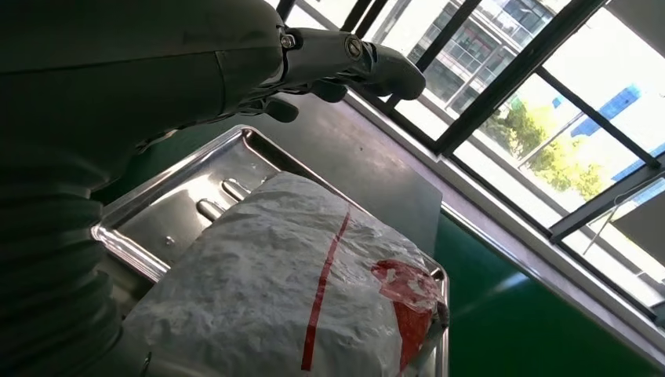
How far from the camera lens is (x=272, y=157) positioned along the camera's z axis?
0.407 m
